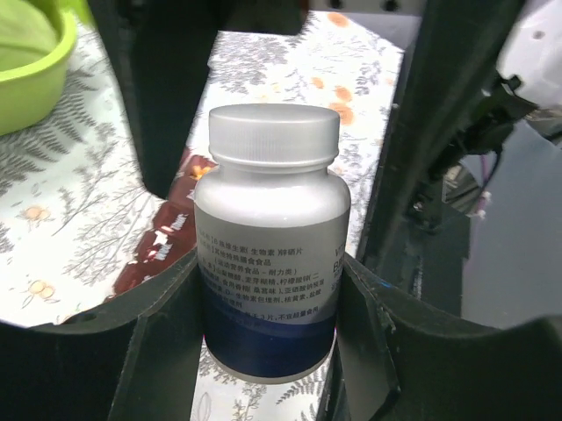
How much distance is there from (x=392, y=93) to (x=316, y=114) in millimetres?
470

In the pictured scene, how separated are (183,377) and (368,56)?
55.3cm

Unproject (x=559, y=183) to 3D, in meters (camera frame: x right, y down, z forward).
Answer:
(0.463, -0.049, 0.551)

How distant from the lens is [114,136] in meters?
0.322

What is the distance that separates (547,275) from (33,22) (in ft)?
1.988

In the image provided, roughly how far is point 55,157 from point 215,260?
0.868 feet

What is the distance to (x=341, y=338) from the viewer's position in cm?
12.2

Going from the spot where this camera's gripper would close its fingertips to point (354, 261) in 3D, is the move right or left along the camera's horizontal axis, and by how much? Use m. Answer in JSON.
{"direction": "right", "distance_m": 0.029}

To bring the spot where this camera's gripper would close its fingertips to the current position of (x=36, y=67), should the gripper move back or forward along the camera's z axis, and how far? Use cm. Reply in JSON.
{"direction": "forward", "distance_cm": 8.6}

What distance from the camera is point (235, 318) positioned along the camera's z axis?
0.345 ft

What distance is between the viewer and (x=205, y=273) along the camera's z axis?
11.0 centimetres

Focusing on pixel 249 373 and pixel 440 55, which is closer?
pixel 440 55

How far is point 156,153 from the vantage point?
0.409ft

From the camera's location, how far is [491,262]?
0.414 m

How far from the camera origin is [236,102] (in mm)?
395

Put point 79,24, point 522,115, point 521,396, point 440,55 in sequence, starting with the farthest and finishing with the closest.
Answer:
point 79,24
point 522,115
point 440,55
point 521,396

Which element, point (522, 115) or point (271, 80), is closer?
point (522, 115)

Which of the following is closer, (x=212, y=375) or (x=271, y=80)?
(x=212, y=375)

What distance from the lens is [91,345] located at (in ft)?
0.171

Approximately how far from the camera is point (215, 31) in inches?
5.57

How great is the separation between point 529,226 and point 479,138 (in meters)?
0.218

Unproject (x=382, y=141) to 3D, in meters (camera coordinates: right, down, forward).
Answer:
(0.142, -0.094, 0.449)

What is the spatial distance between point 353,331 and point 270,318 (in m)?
0.025

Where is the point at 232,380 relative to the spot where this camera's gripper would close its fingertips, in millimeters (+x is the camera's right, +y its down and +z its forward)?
(-30, 108, 110)

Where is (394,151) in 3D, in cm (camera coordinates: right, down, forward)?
(3.0, -1.6, 8.7)

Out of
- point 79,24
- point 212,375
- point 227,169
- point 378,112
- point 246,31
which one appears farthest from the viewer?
point 378,112

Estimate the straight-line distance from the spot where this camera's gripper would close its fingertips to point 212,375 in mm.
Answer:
155
